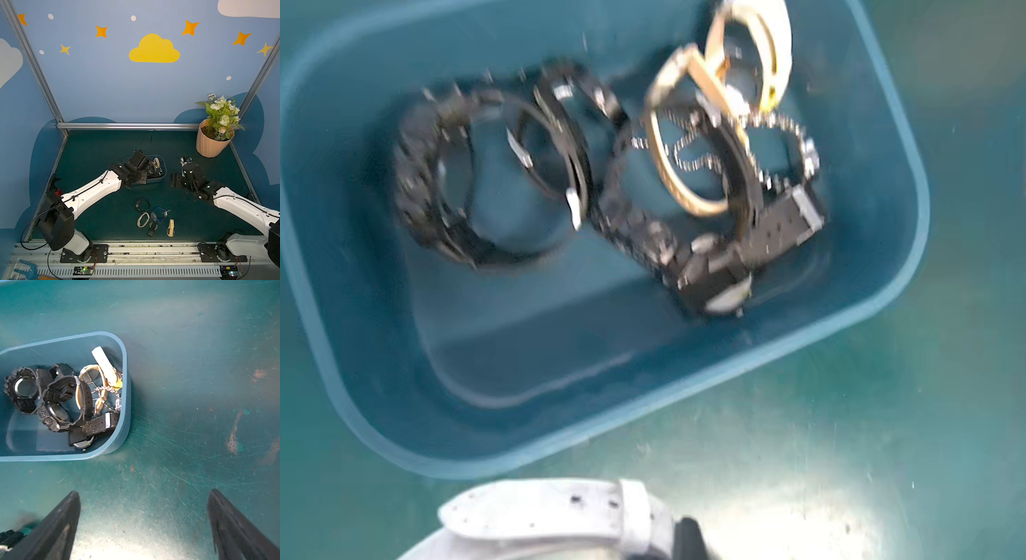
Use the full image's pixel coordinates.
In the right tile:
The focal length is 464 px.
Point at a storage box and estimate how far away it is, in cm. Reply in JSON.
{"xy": [884, 128], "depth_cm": 20.3}
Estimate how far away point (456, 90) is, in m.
0.189
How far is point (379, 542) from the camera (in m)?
0.206
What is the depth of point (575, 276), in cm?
22.9
